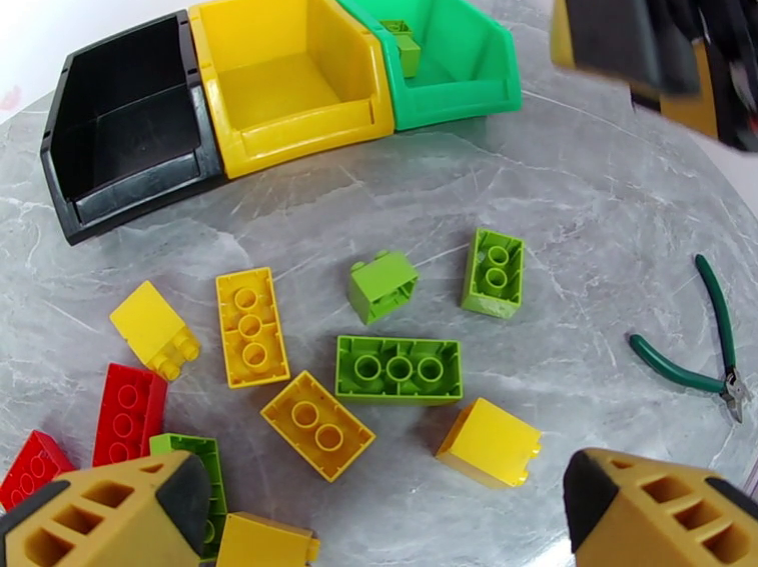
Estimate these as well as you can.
Is the gripper's right side, from the camera's view, the side facing the yellow block near (159, 337)? no
Gripper yanks the yellow brick near (254, 540) sideways, camera view: which way does it go, left or right? right
In a Cartesian frame with y pointing up over the image, would subtracting the y of the long green brick near (380, 369) from the y of the yellow brick near (254, 540) give a positive or negative number? negative
Pulling a string tight with the long green brick near (380, 369) as the anchor and the yellow block near (159, 337) as the far end, which way does it stretch in the image, right or left? left
Does nudging the long green brick near (380, 369) toward the right edge of the picture mean closing in on the yellow brick near (254, 540) sideways? no
